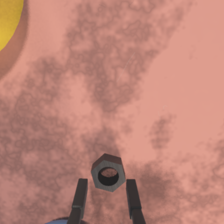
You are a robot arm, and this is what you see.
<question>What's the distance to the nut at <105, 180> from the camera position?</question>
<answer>12.0 cm</answer>
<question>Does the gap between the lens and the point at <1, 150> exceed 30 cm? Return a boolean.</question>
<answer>false</answer>
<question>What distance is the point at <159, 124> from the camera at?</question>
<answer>11.7 cm</answer>
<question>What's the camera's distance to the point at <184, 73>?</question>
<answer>11.1 cm</answer>
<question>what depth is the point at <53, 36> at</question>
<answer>10.7 cm</answer>
